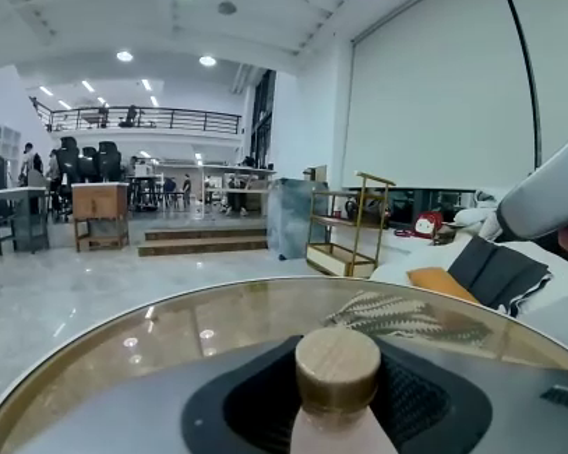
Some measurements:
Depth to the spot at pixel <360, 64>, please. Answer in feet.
6.0 ft
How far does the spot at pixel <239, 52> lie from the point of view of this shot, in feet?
8.4 ft
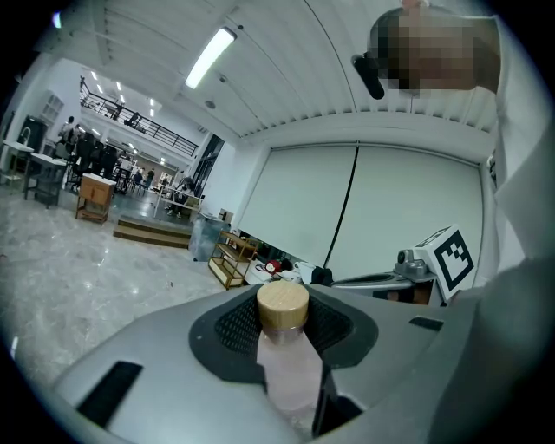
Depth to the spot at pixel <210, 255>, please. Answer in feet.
6.9 ft
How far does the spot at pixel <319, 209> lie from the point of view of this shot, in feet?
5.6 ft
